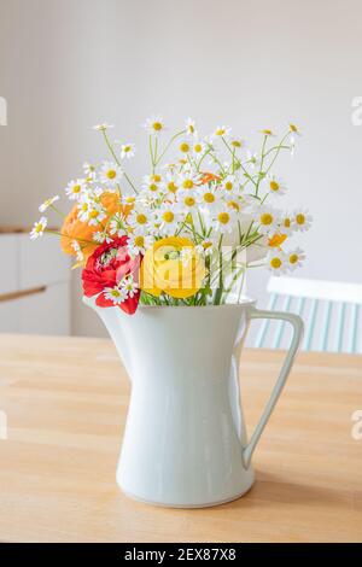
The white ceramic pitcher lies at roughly 1.064 metres from the camera.
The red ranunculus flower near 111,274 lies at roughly 1.019 metres from the camera.
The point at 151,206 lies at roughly 1.017 metres from the camera.
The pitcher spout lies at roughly 1.120 metres from the camera.
